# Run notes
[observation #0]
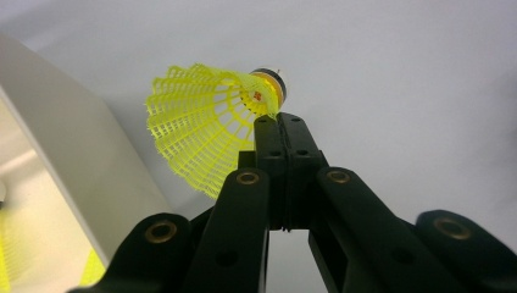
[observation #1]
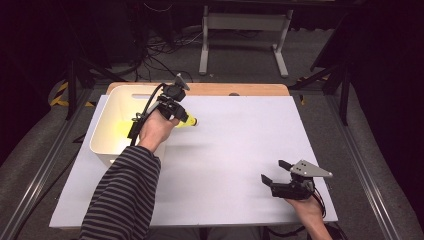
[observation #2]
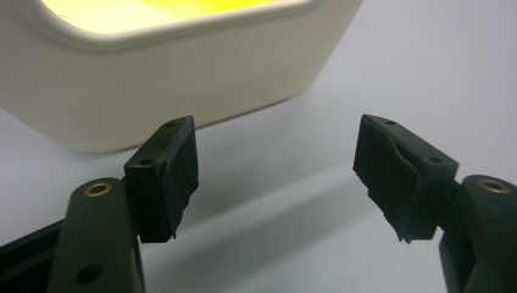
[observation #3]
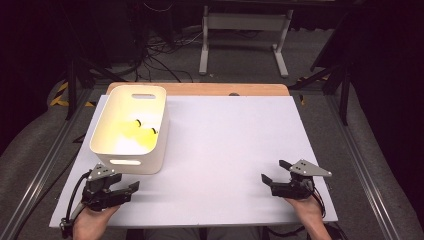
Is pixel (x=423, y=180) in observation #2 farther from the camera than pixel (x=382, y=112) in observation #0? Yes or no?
no
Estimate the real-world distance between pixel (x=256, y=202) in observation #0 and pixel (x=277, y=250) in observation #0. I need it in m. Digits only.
0.190
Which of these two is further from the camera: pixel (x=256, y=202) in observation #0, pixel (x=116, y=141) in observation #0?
pixel (x=116, y=141) in observation #0
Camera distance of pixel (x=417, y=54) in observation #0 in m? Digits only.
0.279
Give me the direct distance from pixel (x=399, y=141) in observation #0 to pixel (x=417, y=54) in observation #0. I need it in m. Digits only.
0.098
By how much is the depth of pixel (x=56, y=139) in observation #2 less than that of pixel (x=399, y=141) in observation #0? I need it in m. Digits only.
0.145
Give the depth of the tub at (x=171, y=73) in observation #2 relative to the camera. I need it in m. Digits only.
0.105
